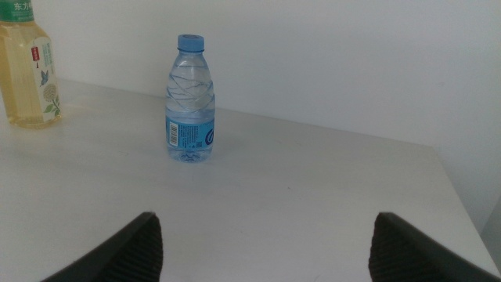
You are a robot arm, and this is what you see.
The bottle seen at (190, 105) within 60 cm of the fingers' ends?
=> yep
